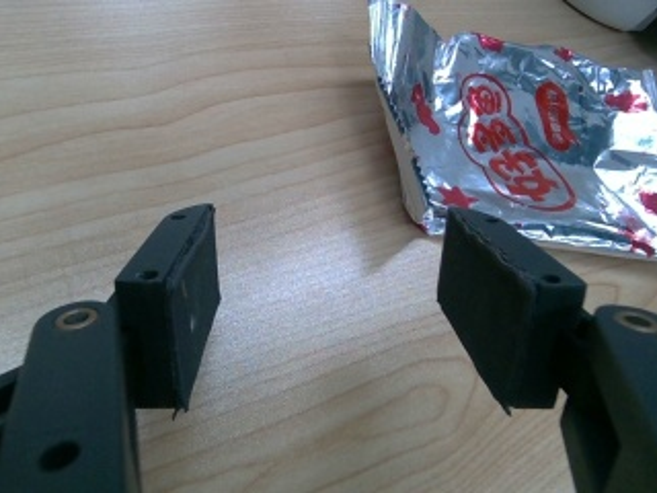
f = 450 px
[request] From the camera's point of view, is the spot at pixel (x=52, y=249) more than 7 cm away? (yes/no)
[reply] Yes
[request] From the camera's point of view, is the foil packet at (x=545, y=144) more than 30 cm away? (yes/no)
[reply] No
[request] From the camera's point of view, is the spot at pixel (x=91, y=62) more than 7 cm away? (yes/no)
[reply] Yes
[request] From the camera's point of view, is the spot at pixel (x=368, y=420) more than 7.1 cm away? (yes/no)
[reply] Yes
